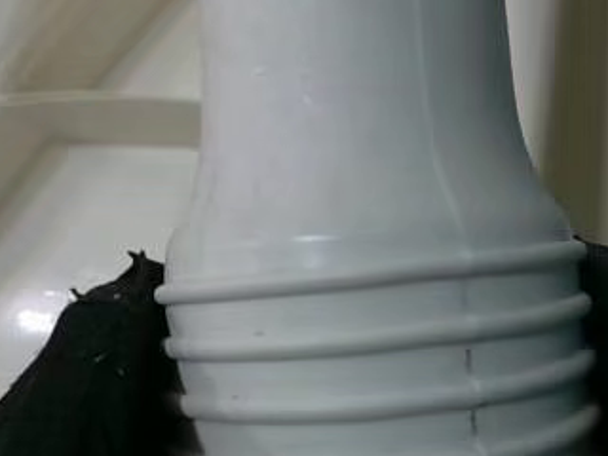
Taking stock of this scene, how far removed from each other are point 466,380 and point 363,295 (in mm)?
12

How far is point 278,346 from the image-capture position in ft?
0.24

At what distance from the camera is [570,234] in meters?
0.08

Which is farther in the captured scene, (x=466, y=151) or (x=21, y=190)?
(x=21, y=190)

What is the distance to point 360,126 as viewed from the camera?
3.05 inches

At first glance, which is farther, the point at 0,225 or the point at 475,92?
the point at 0,225

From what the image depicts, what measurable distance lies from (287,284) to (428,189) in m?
0.02

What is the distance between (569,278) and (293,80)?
0.04 metres

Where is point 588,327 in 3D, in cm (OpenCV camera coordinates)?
(3.0, 1.1, 8.1)

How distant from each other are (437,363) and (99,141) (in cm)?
17.8

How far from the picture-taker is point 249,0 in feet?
0.27

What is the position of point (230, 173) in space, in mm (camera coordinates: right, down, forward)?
(-8, -6, 81)

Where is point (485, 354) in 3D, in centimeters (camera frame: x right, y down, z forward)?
(1.7, 1.2, 7.2)

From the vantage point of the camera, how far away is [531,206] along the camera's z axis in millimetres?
80

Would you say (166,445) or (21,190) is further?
(21,190)

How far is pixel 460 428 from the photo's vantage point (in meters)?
0.07

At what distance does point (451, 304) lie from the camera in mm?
73

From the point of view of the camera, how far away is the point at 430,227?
0.07 metres

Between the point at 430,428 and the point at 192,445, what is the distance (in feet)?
0.08

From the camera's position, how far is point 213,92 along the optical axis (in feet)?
0.28

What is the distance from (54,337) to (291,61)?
0.125ft
